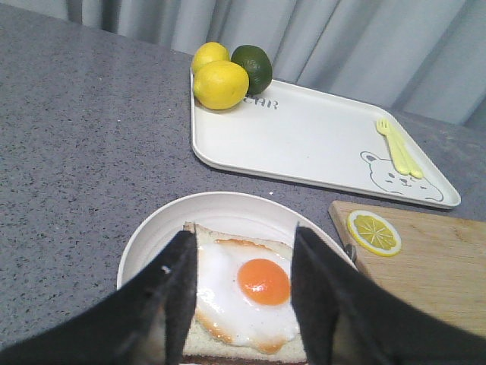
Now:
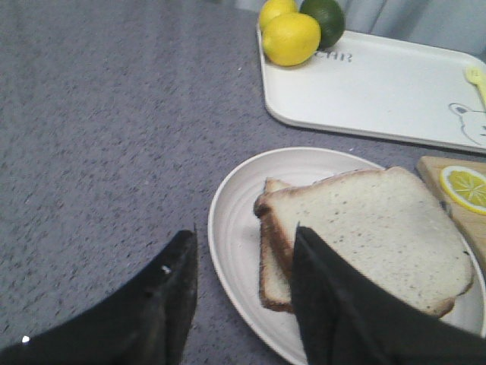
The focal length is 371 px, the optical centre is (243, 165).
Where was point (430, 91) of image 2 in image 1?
[346, 140]
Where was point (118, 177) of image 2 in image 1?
[26, 221]
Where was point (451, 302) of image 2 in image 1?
hidden
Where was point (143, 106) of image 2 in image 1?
[62, 145]
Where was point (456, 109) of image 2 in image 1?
[366, 157]
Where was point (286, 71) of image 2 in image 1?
[215, 114]
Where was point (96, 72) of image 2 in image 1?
[15, 106]
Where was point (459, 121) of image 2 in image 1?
[368, 168]
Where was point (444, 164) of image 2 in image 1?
[352, 209]
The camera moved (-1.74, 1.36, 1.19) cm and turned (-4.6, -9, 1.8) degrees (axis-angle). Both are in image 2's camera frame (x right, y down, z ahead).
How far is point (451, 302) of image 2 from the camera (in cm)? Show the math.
Match in image 1: hidden, so can't triangulate
Estimated depth: about 23.0 cm
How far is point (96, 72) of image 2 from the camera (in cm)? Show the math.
Match in image 1: (15, 106)
Lens distortion: small
Corrected for the turn = (15, 106) rotated by (4.6, 9, -1.8) degrees = (84, 87)
Shift in y = 87 - 72 = 15 px
Pixels from centre = 87 - 165 = -78 px
Depth = (focal length * move down - pixels from centre * move ahead) / shift = (371 * 1.36 - (-78) * 1.19) / 15 = (504.56 - (-92.82)) / 15 = 597.38 / 15 = 39.8 cm
